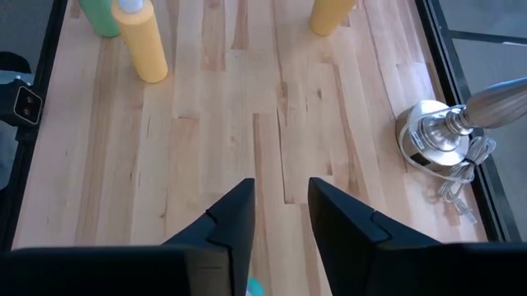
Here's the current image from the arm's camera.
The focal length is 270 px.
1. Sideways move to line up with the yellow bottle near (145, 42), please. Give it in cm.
16.6 cm left
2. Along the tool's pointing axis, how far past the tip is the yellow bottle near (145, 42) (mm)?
about 284 mm
